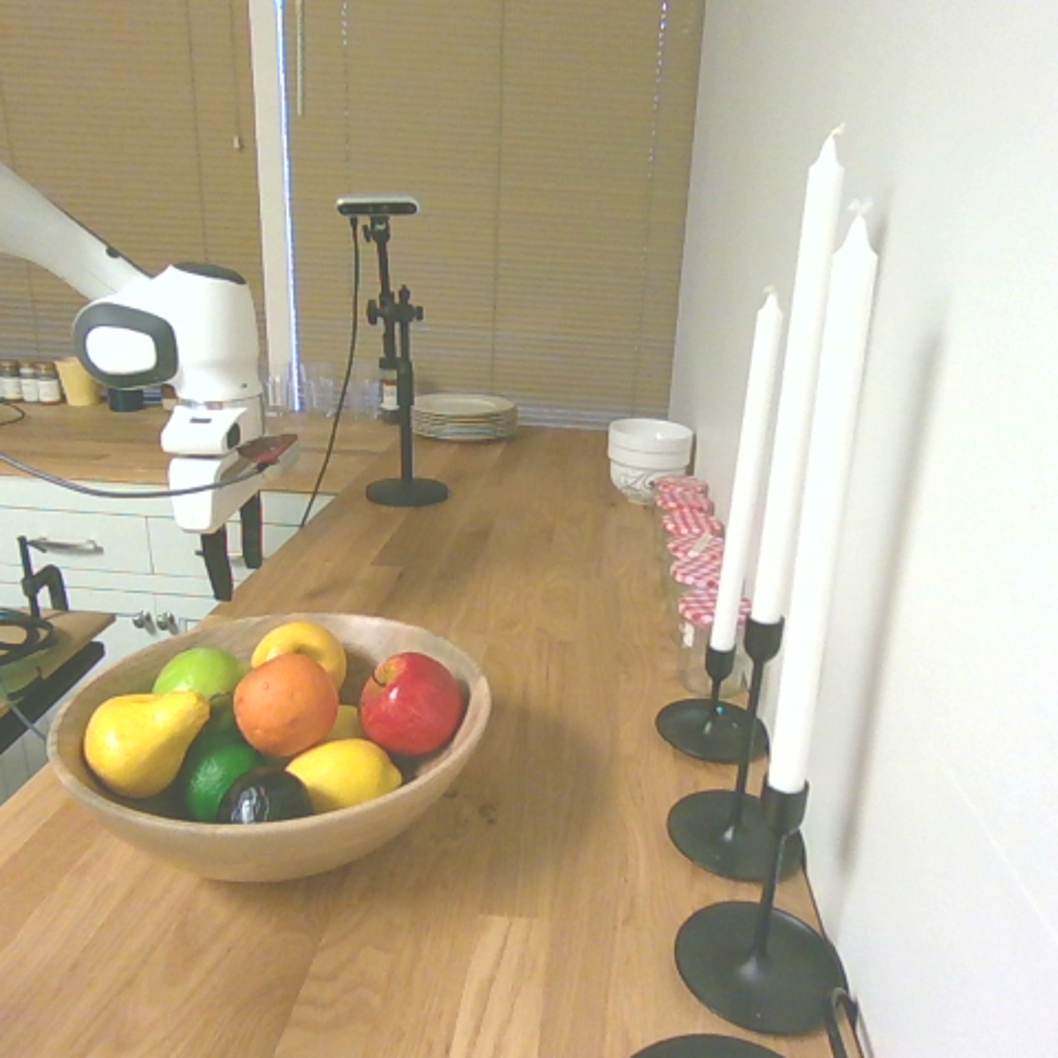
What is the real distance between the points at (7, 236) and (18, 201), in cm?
4.1
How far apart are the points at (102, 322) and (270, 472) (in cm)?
25.6
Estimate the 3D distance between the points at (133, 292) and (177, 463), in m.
0.176
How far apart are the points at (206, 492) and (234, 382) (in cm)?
11.9
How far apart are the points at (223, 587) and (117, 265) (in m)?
0.370
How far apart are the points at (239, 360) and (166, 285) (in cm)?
9.6
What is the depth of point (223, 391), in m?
0.879
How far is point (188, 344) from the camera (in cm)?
85.8
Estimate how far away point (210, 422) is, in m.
0.872
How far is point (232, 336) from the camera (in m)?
0.865
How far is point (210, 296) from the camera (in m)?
0.846
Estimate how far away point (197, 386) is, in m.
0.875
